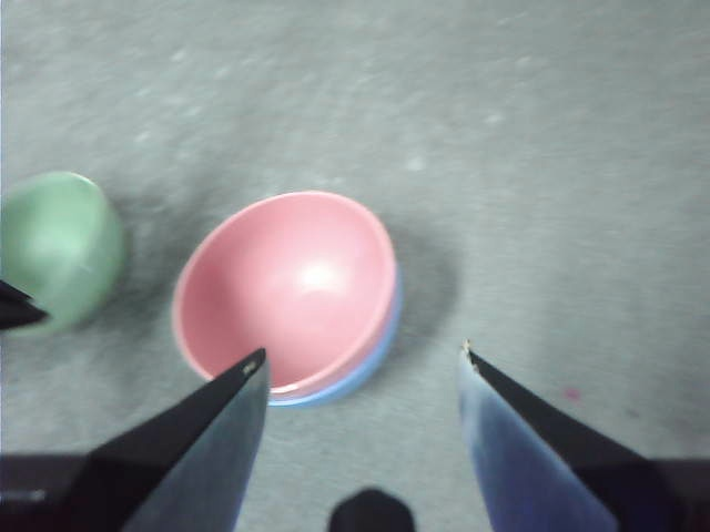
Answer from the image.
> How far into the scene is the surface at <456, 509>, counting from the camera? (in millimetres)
about 321 millimetres
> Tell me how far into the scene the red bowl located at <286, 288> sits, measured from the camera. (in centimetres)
about 39.9 centimetres
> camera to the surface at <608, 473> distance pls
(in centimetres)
about 6.8 centimetres
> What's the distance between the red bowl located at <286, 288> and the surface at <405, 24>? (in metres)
about 0.370 metres
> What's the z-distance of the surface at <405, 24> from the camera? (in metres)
about 0.586 metres
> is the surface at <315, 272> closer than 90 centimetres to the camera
yep
